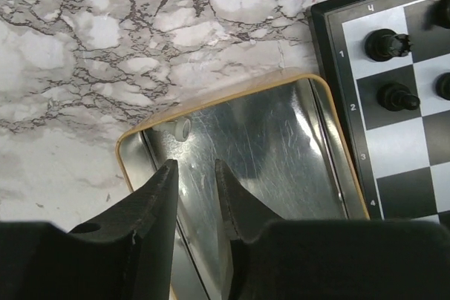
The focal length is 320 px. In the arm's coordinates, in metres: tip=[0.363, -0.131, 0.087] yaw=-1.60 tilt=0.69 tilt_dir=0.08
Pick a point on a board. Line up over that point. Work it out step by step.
Board: at (437, 153)
Spot straight below the gripper: (208, 135)
Offset right in the picture ≈ 0.137 m
Offset up in the picture ≈ -0.005 m
Picture right, in the arm's axes = (cos(yaw), sin(yaw)) = (cos(-1.60), sin(-1.60)) = (-0.029, -1.000)
Picture up, in the arm's axes = (-sin(yaw), cos(yaw)) = (1.000, -0.029)
Move = offset right · picture right + offset up · picture up = 0.137 · (-0.029, -1.000) + (-0.005) · (1.000, -0.029) = (-0.009, -0.137) m
Goal = tip + move = (0.363, -0.131) + (-0.009, -0.137) = (0.354, -0.268) m
Distance to move = √((-0.009)² + (-0.137)²) = 0.137 m
Lined up already (within 0.02 m)? 0.137 ≥ 0.02, so no
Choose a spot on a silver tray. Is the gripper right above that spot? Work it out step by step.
Silver tray: at (268, 129)
Spot straight below the gripper: (208, 135)
Offset right in the picture ≈ 0.039 m
Offset up in the picture ≈ 0.005 m
Picture right, in the arm's axes = (cos(yaw), sin(yaw)) = (cos(-1.60), sin(-1.60)) = (-0.029, -1.000)
Picture up, in the arm's axes = (-sin(yaw), cos(yaw)) = (1.000, -0.029)
Move = offset right · picture right + offset up · picture up = 0.039 · (-0.029, -1.000) + 0.005 · (1.000, -0.029) = (0.004, -0.039) m
Goal = tip + move = (0.363, -0.131) + (0.004, -0.039) = (0.367, -0.170) m
Distance to move = √(0.004² + (-0.039)²) = 0.039 m
Lined up (within 0.02 m)? 0.039 ≥ 0.02, so no
